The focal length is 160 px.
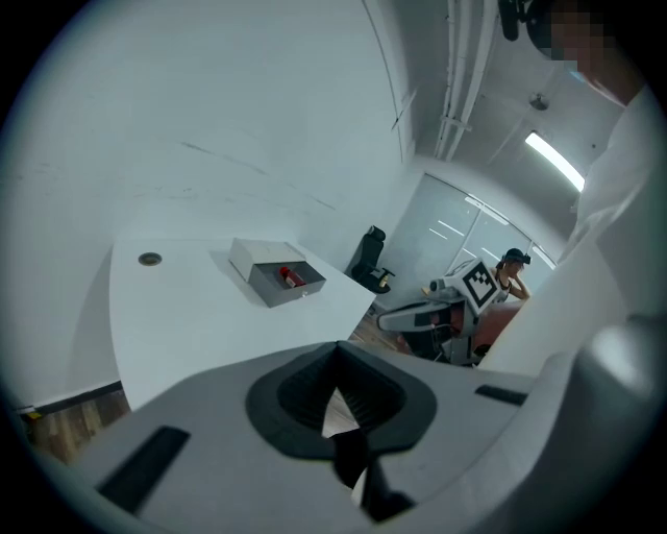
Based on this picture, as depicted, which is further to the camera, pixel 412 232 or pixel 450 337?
pixel 412 232

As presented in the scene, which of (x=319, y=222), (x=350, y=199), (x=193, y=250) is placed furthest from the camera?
(x=350, y=199)

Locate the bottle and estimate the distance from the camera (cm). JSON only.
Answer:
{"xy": [288, 274], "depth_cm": 49.4}

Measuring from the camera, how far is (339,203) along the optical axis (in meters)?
1.14

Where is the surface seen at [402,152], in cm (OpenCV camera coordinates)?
(88.4, -145.9, 165.7)

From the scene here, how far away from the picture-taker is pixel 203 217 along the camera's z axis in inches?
17.20

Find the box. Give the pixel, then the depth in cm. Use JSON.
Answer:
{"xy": [261, 253], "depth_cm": 46.7}

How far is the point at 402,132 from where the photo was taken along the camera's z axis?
1.33 m

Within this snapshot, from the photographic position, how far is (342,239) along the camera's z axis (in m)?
1.58

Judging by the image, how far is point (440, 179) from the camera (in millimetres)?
2044

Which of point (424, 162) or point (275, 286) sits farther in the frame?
point (424, 162)

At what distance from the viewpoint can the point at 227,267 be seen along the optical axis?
1.402ft

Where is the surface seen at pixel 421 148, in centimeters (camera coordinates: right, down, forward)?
(147.7, -198.8, 207.0)

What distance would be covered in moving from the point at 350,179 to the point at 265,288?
103.7 cm

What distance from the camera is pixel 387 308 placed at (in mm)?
2592

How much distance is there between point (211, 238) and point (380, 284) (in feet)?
6.69

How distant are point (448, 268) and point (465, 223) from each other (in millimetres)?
757

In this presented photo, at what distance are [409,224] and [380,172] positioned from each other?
1196 millimetres

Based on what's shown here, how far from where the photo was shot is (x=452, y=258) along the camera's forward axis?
210.7 centimetres
